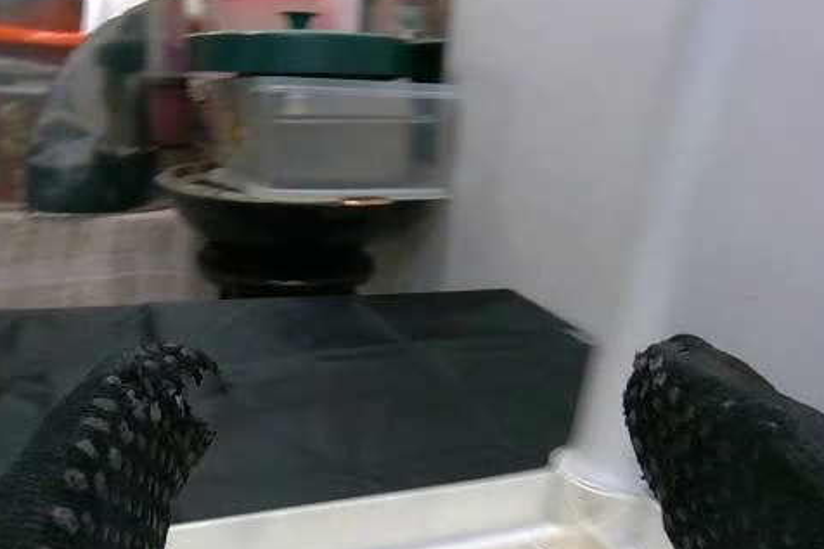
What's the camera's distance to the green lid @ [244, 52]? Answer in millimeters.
Approximately 882 mm

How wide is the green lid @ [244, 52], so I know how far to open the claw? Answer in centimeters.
Approximately 5.4 cm

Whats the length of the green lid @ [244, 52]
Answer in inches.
Approximately 11.9 in

